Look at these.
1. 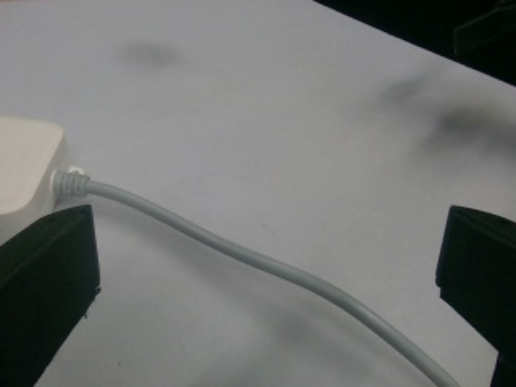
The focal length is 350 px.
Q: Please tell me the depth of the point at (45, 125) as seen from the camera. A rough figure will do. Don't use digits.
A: nineteen centimetres
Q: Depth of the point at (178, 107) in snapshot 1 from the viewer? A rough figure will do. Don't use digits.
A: twenty-eight centimetres
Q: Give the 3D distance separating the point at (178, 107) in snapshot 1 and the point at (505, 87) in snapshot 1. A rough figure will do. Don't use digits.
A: forty-six centimetres
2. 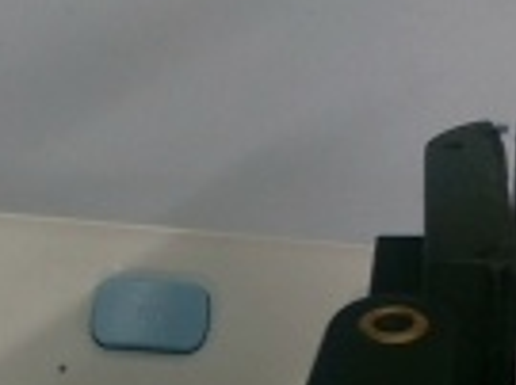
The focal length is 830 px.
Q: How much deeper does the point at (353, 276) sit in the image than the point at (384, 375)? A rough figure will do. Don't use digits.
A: eight centimetres
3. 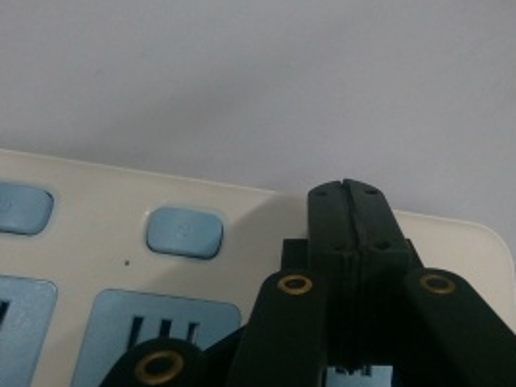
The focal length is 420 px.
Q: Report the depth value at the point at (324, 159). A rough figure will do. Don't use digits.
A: fifteen centimetres
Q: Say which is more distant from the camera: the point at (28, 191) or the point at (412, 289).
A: the point at (28, 191)
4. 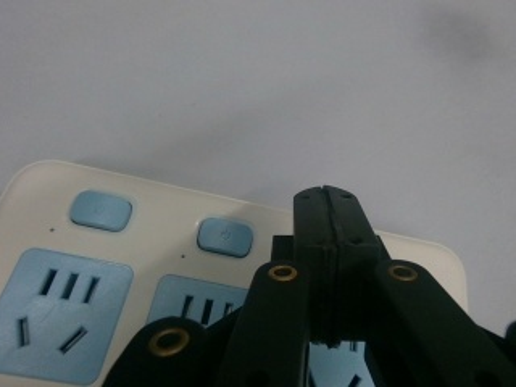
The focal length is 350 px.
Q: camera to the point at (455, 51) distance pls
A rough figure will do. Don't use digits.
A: twenty-two centimetres
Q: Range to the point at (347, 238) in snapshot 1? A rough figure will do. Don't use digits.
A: twenty-two centimetres
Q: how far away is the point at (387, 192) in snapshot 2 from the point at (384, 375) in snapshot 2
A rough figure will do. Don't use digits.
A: twelve centimetres
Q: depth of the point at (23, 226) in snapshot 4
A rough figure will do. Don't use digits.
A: twelve centimetres
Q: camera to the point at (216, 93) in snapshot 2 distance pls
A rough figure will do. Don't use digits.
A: nineteen centimetres
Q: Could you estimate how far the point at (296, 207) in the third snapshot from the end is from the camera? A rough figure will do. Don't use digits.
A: eighteen centimetres
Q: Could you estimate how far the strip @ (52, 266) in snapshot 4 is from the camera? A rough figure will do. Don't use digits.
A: eleven centimetres
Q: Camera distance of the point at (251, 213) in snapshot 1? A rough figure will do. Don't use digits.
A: twenty-two centimetres
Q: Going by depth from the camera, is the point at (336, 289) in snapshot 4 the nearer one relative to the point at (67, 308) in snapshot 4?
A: yes
